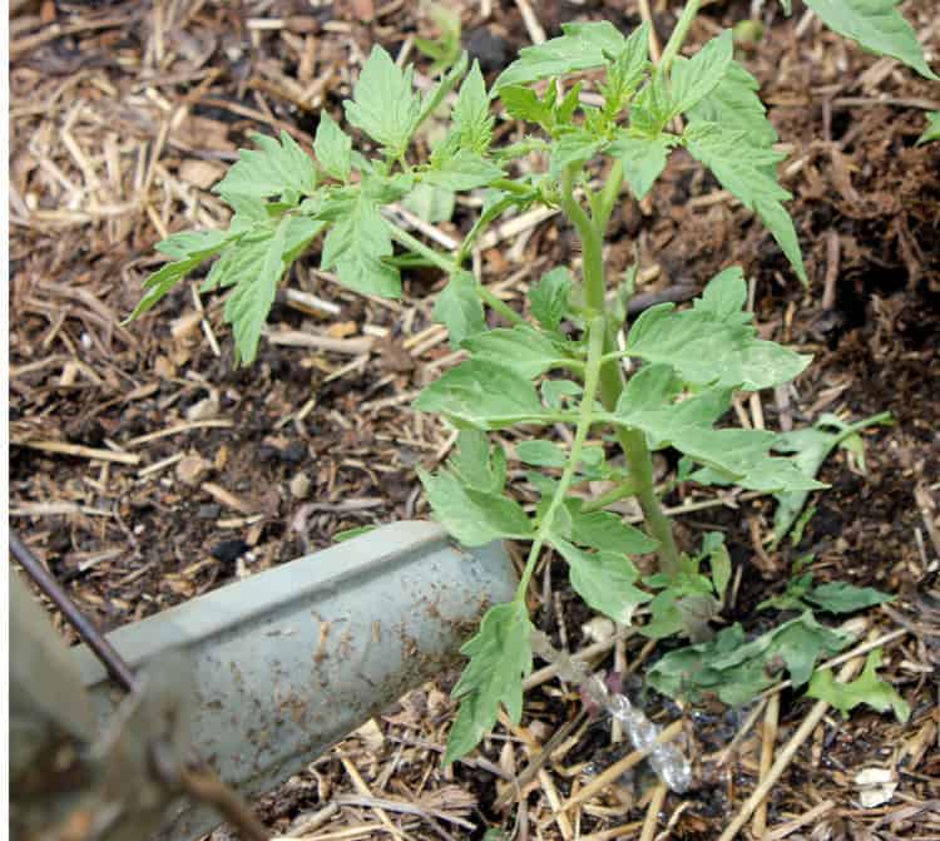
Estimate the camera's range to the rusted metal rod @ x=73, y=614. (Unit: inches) approx. 21.1 inches
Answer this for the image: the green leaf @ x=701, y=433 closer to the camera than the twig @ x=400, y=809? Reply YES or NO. YES
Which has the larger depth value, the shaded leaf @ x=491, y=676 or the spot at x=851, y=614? the spot at x=851, y=614
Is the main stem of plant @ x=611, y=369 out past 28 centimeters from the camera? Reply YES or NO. YES
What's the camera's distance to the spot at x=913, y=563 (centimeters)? approx. 78.1 centimeters
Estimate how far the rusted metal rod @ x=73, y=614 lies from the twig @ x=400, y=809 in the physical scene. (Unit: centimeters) approx. 24.9 centimeters
